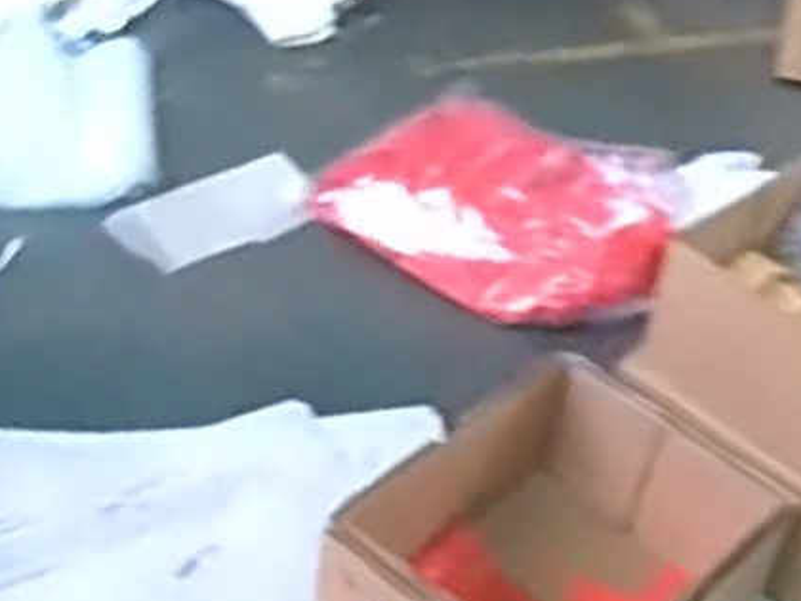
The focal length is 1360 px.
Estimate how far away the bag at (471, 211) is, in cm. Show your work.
Edge pixels: (314, 179), (658, 277)
Physical span ≈ 25.0 cm
Span in the image = √((658 − 314)² + (277 − 179)²) = 358 px
Depth = focal length × physical span / span in the image = 1360 × 25.0 / 358 = 95.0 cm
